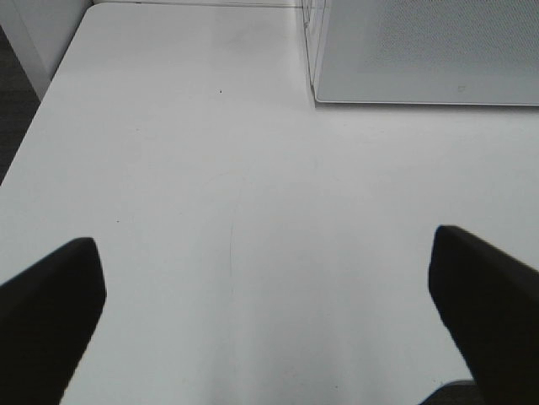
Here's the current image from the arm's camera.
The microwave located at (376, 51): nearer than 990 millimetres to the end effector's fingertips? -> yes
